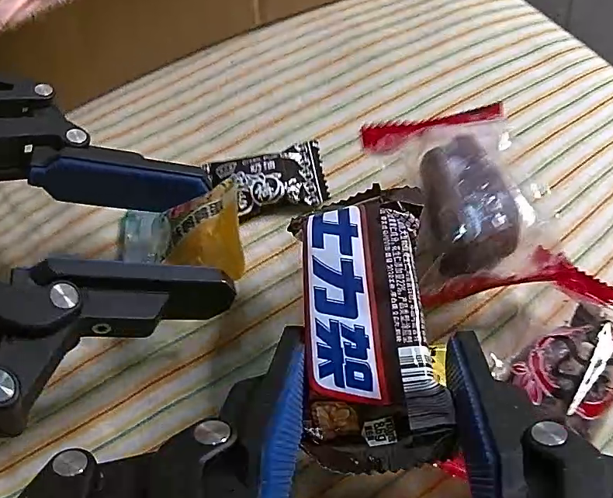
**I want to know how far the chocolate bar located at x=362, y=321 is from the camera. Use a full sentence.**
The camera is separated from the chocolate bar located at x=362, y=321 by 113 millimetres.

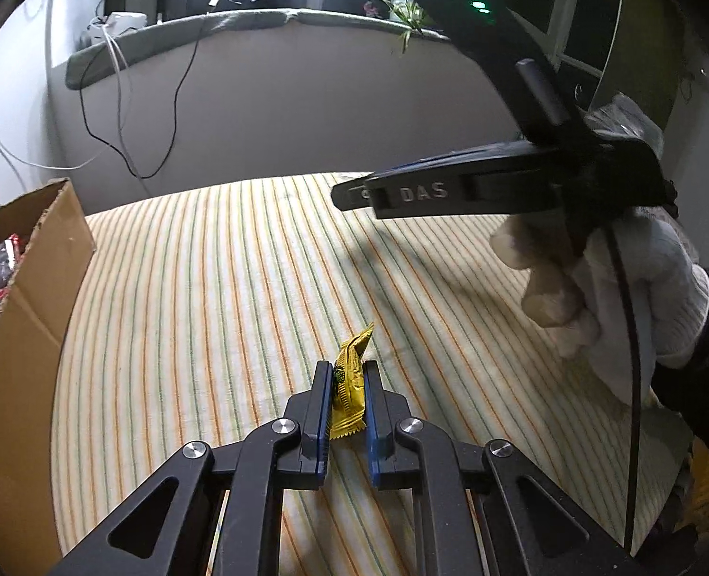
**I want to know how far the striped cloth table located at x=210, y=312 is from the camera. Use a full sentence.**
The camera is separated from the striped cloth table located at x=210, y=312 by 147 millimetres.

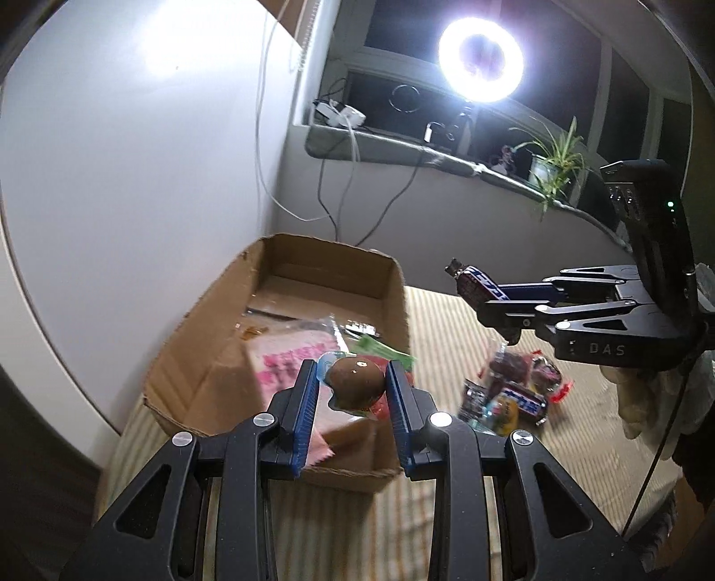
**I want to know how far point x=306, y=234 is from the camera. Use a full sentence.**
The camera is separated from point x=306, y=234 by 698 millimetres.

